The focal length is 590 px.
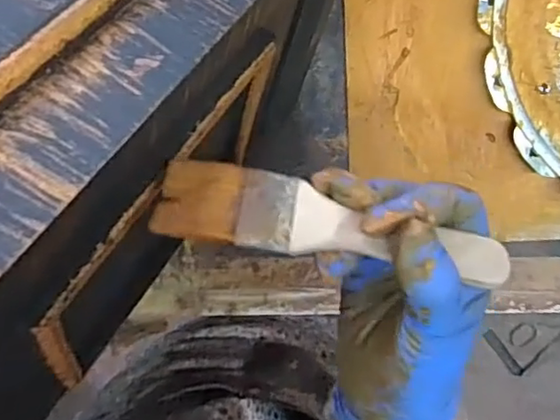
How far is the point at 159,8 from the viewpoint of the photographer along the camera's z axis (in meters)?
0.22

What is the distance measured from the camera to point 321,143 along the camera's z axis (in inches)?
17.47

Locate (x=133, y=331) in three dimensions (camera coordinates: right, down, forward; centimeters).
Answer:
(-10.3, 8.7, 51.9)

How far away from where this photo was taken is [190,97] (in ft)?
0.76

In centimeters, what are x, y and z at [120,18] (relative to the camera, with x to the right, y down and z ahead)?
(-5.3, -6.8, 21.5)

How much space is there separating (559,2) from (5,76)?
340 millimetres

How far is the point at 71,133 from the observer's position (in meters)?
0.20

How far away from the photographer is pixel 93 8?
0.20 metres

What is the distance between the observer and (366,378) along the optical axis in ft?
0.89

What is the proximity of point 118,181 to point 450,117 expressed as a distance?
0.27 meters

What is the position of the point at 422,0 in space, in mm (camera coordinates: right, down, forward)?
(102, -152, 401)

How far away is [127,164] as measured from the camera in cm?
21.7

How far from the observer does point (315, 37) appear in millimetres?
340

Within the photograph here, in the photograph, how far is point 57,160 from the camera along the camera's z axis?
193mm
